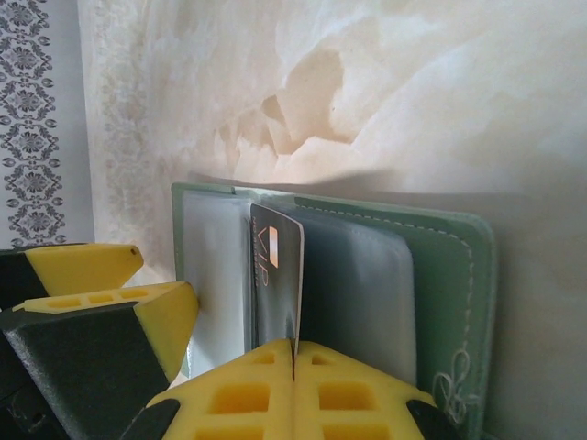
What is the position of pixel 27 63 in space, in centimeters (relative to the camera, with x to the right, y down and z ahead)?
(-39.0, -23.5, 52.3)

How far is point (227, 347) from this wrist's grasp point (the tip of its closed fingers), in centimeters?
7.0

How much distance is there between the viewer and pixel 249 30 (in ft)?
0.422

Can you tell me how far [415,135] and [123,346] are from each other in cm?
11.5

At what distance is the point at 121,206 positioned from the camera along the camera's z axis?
34.9cm

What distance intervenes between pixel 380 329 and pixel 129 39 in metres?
0.289

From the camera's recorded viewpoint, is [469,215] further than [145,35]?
No

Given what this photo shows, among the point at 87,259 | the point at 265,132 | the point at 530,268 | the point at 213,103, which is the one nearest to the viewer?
the point at 530,268

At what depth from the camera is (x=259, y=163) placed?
5.12 inches

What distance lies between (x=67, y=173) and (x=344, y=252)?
23.78 inches

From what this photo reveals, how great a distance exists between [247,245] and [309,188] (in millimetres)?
41

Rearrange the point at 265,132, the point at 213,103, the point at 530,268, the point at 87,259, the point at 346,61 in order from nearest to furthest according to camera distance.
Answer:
1. the point at 530,268
2. the point at 346,61
3. the point at 265,132
4. the point at 213,103
5. the point at 87,259

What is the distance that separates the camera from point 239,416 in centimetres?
6.0

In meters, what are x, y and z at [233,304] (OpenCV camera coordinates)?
(-0.024, 0.033, 0.146)

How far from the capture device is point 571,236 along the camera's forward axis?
5.5cm

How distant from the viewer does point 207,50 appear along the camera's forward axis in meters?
0.158

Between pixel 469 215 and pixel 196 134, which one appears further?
pixel 196 134

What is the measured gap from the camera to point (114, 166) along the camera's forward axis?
1.195 ft

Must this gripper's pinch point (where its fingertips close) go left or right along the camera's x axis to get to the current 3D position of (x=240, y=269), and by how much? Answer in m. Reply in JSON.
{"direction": "left", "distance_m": 0.021}

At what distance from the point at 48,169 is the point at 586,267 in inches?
25.87

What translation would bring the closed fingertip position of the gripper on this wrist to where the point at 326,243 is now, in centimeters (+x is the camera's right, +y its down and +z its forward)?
(0.9, -3.0, 0.7)

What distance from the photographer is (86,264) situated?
223 millimetres

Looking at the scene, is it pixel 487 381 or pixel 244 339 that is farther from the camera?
pixel 244 339

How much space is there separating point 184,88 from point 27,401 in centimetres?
14.8

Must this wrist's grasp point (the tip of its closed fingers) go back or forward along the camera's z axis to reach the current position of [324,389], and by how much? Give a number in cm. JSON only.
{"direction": "back", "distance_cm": 2.3}

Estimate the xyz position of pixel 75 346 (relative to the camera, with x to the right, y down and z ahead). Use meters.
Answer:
(-0.070, 0.039, 0.115)

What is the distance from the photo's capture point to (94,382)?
0.119 m
